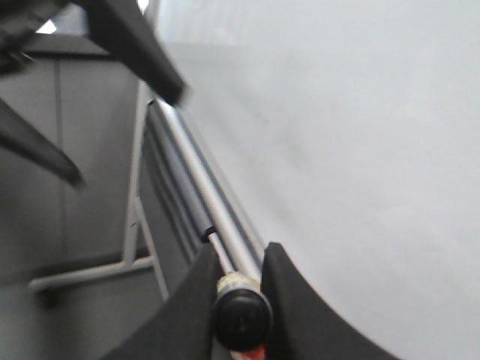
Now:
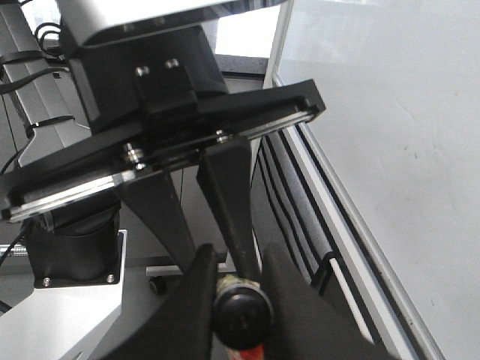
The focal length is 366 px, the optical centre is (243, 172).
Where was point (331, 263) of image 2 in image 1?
[210, 238]
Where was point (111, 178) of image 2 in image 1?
out of view
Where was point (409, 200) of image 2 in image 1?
[265, 163]
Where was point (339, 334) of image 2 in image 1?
on the gripper
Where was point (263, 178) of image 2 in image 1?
[148, 167]
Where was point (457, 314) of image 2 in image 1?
[307, 259]
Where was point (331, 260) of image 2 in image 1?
[210, 235]
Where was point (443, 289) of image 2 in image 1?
[295, 239]
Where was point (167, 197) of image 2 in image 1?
moved
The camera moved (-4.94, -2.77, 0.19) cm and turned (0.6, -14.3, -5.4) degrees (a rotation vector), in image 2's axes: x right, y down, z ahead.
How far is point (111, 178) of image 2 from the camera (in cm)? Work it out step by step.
Same point in image 1: out of view, so can't triangulate
Depth ~ 15.9 cm
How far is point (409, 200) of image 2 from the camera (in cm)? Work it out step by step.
Same point in image 1: (265, 163)
Lens distortion: small
Corrected for the turn = (265, 163) rotated by (-0.6, 14.3, 5.4) degrees = (361, 173)
Shift in x = 361 - 409 = -48 px
Pixels from centre = 361 - 243 = 118 px
Depth = (focal length * move right - pixels from centre * move ahead) / shift = (366 * (-4.94) - 118 * 0.19) / (-48) = (-1808.04 - 22.42) / (-48) = -1830.46 / (-48) = 38.1 cm
